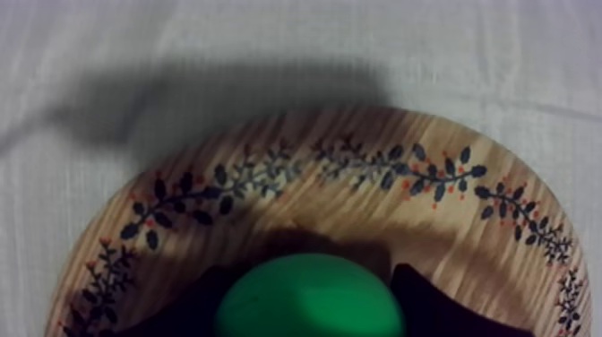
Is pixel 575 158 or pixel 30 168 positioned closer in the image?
pixel 30 168

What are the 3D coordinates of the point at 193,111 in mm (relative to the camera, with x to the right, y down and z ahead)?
(-46, -26, 141)

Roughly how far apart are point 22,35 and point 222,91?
0.124 metres

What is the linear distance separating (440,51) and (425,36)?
0.035 feet

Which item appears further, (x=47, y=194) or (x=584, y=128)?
(x=584, y=128)

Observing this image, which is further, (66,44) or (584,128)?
(584,128)

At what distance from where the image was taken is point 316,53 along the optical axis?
14.7cm

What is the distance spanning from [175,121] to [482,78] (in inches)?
5.92

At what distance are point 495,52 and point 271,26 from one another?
119mm

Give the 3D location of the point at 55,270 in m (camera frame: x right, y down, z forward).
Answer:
(-0.120, 0.048, 0.134)

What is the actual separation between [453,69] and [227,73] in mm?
108

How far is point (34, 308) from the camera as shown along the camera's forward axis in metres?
0.132

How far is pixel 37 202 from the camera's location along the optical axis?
0.438 feet

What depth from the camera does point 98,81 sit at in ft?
0.450

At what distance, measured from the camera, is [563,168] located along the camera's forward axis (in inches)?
6.38

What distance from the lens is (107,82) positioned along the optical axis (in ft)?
0.451

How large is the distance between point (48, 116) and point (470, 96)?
209mm

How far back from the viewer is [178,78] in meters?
0.141

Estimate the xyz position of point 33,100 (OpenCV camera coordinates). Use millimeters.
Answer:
(-134, -36, 134)

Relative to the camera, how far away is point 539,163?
0.159 m

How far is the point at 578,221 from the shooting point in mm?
162
